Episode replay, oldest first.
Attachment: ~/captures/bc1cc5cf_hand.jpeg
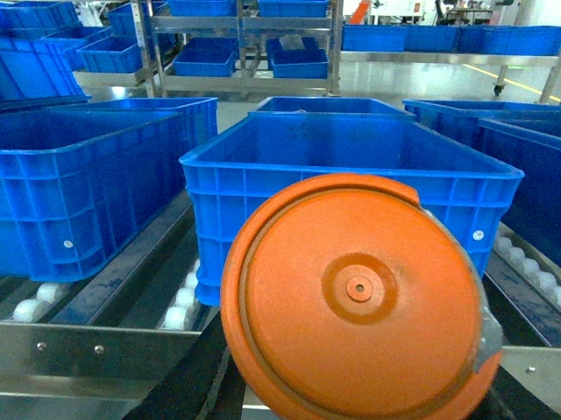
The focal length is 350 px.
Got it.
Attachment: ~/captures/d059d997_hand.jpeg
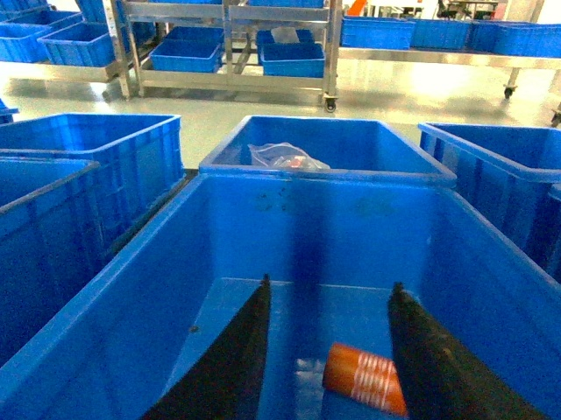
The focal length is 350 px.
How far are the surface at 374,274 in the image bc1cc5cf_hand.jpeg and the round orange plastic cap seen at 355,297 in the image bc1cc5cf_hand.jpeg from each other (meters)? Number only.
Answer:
0.006
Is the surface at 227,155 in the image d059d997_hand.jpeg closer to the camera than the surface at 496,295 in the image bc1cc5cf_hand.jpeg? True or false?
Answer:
False.
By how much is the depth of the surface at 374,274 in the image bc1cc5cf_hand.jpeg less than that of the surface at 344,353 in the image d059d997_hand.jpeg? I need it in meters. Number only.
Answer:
0.276
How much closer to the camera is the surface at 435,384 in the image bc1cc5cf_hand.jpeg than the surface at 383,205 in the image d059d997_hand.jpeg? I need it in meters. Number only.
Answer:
0.386
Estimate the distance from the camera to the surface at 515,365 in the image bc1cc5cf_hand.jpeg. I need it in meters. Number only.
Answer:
0.340
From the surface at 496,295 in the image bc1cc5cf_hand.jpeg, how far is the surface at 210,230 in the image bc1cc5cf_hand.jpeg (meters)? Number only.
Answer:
0.336
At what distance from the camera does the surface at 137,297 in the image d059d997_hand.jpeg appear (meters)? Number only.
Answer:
0.272
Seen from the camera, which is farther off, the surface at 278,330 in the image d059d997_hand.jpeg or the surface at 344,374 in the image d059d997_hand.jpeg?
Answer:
surface at 278,330 in the image d059d997_hand.jpeg
